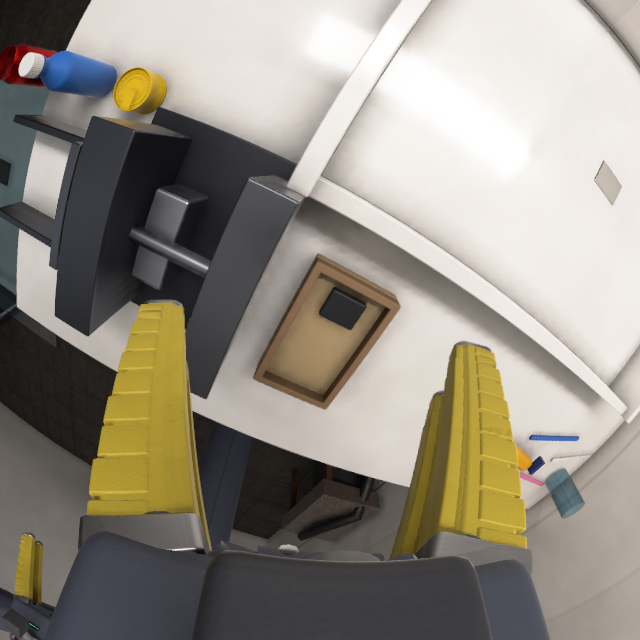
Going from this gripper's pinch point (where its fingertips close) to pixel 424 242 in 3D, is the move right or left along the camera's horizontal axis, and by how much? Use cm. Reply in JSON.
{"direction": "right", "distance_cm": 9.9}

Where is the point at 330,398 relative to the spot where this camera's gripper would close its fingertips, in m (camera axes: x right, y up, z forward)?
(0.016, -0.086, 0.270)

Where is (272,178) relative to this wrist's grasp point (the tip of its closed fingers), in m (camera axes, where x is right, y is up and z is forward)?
(-0.040, 0.142, 0.110)

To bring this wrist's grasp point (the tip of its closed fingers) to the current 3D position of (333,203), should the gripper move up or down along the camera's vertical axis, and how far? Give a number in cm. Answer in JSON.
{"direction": "up", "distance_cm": 12.1}

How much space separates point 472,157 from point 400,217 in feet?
0.376

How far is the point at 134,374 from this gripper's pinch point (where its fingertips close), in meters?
0.083

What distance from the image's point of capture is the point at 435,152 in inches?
11.80

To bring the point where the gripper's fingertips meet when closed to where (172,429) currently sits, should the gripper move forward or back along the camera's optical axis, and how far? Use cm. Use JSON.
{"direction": "back", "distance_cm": 7.6}

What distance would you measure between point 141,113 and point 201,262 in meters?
0.219

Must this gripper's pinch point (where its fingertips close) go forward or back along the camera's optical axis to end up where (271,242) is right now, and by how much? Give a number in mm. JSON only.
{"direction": "forward", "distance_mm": 70}

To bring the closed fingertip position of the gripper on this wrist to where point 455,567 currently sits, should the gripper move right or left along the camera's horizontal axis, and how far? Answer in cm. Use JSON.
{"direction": "right", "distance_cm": 1.7}

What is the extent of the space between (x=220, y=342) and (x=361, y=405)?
284 millimetres

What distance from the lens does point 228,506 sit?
2.532ft

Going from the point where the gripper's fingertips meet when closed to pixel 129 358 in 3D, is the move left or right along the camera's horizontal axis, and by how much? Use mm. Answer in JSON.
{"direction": "left", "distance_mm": 59}

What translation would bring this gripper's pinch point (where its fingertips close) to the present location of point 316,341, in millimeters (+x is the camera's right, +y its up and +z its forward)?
(-3, -8, 252)

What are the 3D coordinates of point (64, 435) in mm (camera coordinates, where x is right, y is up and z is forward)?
(-2067, -935, 1855)

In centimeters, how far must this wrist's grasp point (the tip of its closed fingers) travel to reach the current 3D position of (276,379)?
28.0

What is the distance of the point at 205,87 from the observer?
10.79 inches

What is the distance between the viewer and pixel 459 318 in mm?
400

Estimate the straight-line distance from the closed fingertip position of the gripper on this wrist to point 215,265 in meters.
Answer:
0.123
